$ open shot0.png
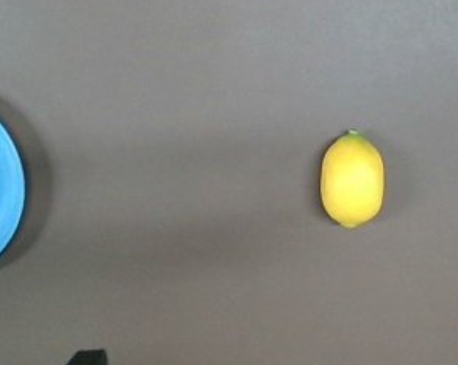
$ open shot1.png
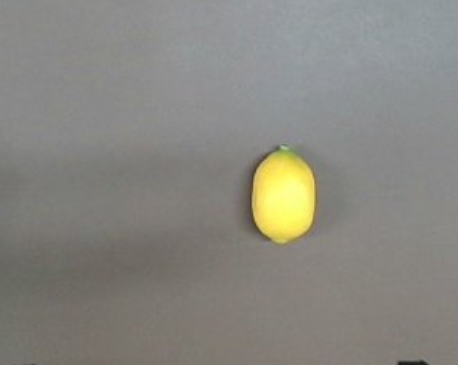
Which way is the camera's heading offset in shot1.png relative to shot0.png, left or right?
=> right
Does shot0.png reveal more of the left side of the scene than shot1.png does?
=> yes
